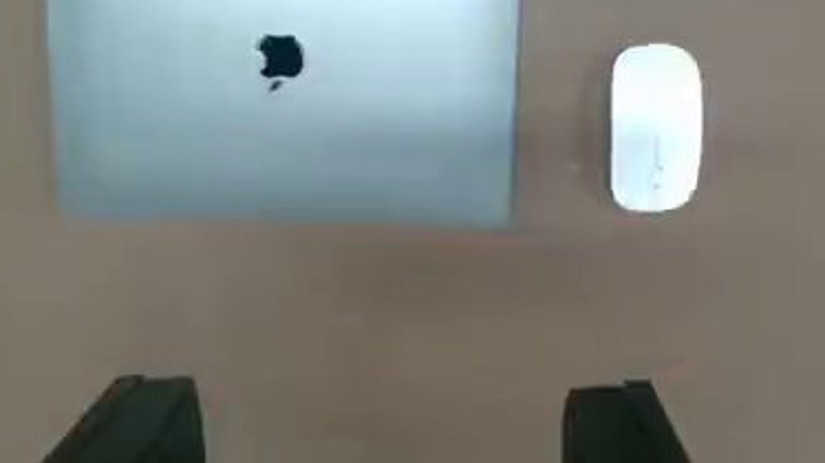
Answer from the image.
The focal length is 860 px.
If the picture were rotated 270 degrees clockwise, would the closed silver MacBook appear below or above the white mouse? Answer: below
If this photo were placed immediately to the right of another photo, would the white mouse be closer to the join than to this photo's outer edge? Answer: no
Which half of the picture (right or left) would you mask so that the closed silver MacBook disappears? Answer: left
